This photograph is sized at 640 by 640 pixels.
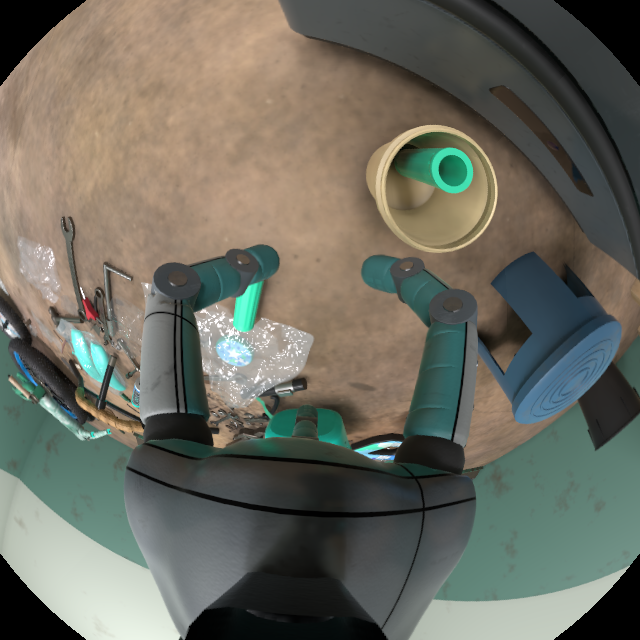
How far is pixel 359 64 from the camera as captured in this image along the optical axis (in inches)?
5.69

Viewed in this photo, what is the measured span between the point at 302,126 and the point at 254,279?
211 millimetres

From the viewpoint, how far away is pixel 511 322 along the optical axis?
34.3 centimetres

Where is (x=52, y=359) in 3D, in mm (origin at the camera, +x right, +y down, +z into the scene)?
(-1260, 186, 596)

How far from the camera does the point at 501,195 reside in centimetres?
21.7

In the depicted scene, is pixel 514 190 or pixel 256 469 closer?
pixel 256 469

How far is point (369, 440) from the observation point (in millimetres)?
618

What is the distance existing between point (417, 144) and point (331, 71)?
4.88 inches

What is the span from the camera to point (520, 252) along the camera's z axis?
0.261m

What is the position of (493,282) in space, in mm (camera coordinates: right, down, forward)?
(265, -57, 295)

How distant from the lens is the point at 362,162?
0.221m

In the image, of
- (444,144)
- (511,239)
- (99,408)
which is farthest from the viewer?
(99,408)

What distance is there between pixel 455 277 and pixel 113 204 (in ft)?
1.747

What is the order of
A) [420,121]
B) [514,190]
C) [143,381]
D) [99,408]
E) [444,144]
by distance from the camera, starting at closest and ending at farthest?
[143,381] → [444,144] → [420,121] → [514,190] → [99,408]

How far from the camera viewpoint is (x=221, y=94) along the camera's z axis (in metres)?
0.166

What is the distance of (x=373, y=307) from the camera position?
34.3 cm

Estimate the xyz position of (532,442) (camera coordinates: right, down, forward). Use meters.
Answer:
(1.093, 0.630, 0.761)

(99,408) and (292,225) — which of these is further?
(99,408)

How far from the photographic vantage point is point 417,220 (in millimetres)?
217

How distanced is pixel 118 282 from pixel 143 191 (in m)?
0.196

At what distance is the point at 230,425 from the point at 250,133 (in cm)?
70.2

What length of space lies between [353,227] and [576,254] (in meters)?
0.424
